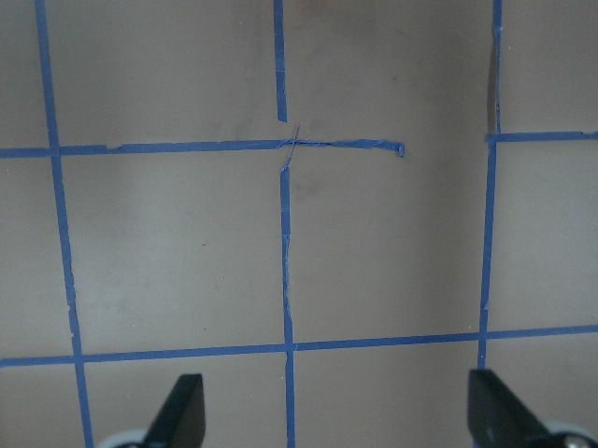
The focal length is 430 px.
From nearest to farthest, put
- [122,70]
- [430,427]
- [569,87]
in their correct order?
[122,70] < [569,87] < [430,427]

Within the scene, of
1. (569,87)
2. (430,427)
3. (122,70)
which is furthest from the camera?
(430,427)

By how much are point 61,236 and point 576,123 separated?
595 mm

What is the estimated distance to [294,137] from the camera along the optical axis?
1.568ft

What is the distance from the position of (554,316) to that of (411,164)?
26.6 centimetres

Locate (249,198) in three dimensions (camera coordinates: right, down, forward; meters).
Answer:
(-0.056, -0.031, 0.486)

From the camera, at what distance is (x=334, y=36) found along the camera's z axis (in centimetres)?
46.2

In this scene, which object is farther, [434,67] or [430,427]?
[430,427]

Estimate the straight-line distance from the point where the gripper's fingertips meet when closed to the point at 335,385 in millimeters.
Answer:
398

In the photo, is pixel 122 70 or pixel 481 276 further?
pixel 481 276

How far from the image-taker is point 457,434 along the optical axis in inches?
21.79

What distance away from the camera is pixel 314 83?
469 mm

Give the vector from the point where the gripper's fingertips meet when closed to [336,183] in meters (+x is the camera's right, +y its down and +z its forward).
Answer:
(0.029, -0.106, 0.329)

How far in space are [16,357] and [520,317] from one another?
0.601 metres

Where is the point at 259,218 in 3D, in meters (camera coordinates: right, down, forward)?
(-0.046, -0.008, 0.490)

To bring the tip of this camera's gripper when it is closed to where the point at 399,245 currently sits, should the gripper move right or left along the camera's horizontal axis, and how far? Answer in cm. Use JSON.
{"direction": "right", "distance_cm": 10.3}

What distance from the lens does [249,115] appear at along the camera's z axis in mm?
471

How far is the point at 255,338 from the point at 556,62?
465 millimetres

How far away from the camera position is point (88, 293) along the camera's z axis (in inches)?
19.37

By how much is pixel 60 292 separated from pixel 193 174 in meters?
0.204

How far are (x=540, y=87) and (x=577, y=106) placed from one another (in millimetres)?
51

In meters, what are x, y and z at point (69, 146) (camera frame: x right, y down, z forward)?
(-0.247, -0.085, 0.464)

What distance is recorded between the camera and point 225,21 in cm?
45.3

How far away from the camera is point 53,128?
0.460 meters

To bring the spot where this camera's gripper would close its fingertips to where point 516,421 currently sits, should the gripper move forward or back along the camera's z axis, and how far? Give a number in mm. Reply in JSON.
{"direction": "back", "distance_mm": 47}

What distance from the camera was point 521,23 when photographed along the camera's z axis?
0.472 meters

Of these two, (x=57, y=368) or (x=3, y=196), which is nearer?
(x=3, y=196)
